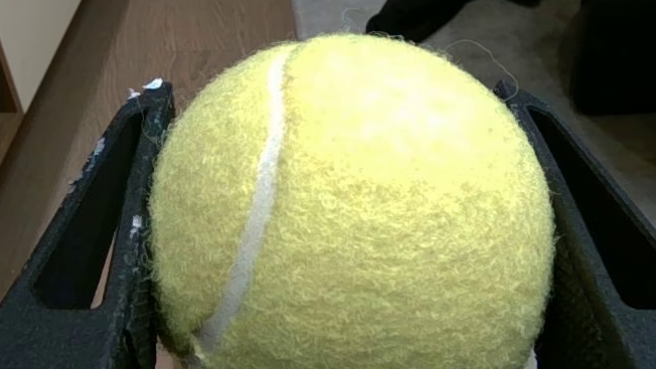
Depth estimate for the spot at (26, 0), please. About 0.985 metres.
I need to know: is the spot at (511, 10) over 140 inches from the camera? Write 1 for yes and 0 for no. 0
